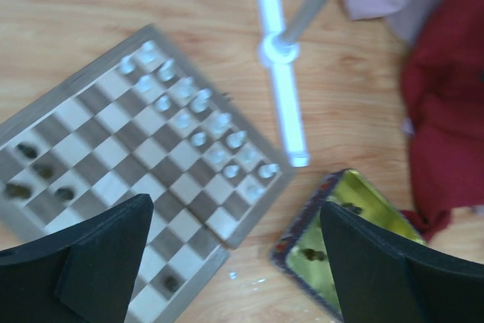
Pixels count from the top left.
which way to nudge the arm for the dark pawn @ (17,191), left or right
Left, that's it.

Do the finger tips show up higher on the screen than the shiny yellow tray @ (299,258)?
Yes.

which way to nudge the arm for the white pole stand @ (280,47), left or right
Right, that's it.

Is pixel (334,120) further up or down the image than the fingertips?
In the image, pixel (334,120) appears further up.

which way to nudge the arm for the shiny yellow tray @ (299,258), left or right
Right, that's it.

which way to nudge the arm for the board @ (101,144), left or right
Left, that's it.

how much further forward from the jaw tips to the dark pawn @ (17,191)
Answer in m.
0.092 m along the approach axis.

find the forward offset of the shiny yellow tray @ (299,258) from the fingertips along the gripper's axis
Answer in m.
0.088 m more.

